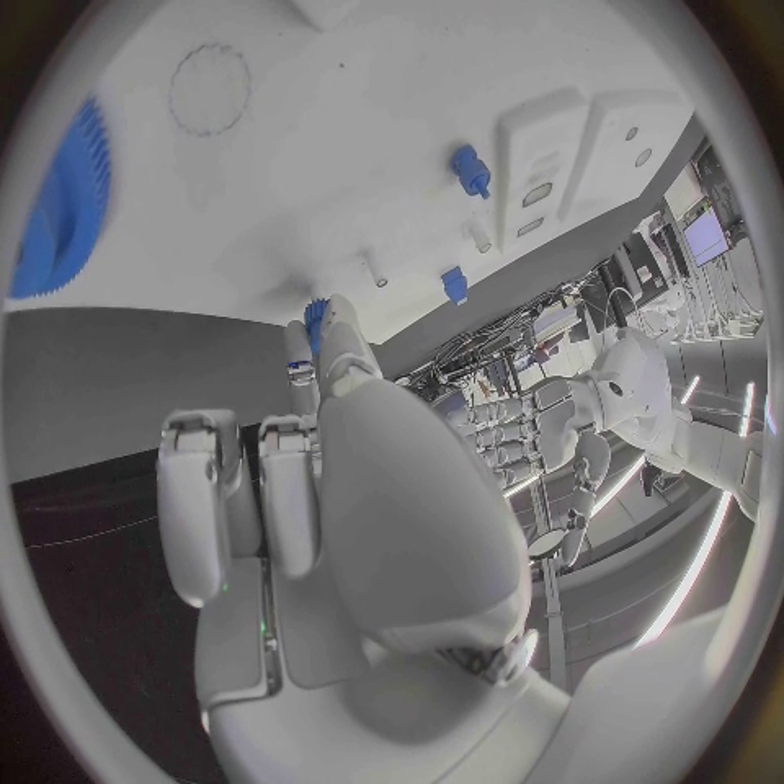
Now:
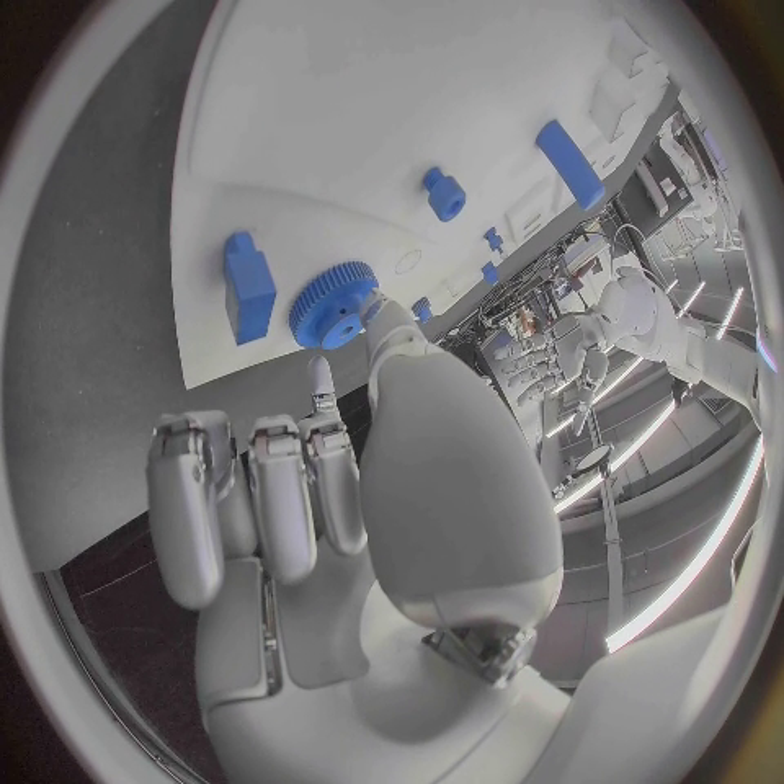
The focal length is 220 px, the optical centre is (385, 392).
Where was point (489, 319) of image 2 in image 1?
[444, 375]
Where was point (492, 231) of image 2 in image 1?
[470, 157]
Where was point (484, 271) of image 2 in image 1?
[445, 282]
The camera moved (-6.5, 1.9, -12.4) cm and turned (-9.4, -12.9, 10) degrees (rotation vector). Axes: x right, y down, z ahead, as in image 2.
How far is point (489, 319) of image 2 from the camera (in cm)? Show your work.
In image 1: (444, 375)
Lens distortion: too large to triangulate
Depth: about 73.7 cm
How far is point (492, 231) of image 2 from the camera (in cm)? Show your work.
In image 1: (470, 157)
Lens distortion: too large to triangulate
Depth: about 17.5 cm
